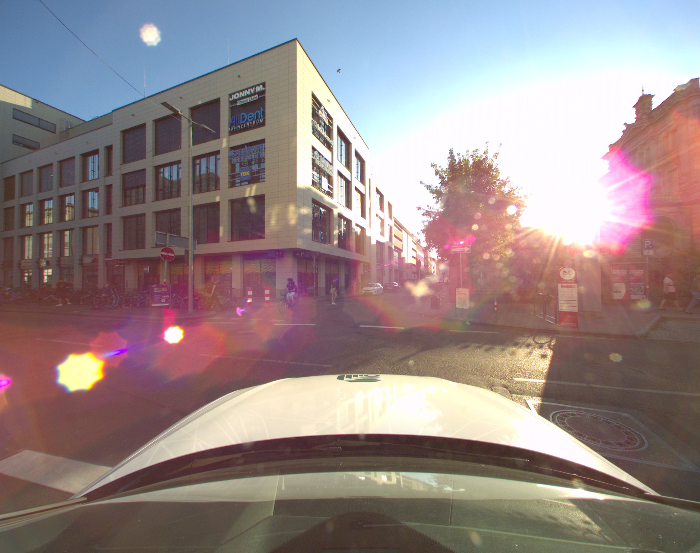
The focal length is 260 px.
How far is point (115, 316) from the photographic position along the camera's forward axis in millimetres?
11095

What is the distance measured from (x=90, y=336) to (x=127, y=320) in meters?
3.54

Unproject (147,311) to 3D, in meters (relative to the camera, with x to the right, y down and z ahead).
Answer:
(-9.66, 1.70, 12.21)

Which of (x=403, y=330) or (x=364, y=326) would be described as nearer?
(x=403, y=330)

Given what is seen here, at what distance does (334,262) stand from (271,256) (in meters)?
9.52

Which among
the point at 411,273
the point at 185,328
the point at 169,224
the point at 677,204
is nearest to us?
the point at 185,328

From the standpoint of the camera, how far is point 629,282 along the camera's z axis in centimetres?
1367

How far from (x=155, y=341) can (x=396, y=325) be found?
279 inches

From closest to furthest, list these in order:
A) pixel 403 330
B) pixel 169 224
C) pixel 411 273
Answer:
pixel 403 330 < pixel 169 224 < pixel 411 273

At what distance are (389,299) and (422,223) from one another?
6.94 metres

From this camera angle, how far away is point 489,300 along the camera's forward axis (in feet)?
52.2

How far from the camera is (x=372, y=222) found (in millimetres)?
40396

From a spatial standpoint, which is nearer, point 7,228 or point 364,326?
point 364,326

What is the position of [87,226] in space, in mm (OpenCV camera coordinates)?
(-31540, -5601, 30850)

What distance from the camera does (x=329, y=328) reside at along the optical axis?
8.39 metres

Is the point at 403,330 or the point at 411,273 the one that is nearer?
the point at 403,330

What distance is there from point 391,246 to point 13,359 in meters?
50.0

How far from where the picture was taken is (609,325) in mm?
9004

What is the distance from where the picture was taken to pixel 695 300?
433 inches

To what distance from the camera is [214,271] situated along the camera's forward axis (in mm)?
24133

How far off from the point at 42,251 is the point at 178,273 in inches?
1055

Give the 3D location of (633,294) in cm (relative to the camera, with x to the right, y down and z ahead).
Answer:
(1450, 104, 1363)

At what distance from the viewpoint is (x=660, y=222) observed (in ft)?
85.0
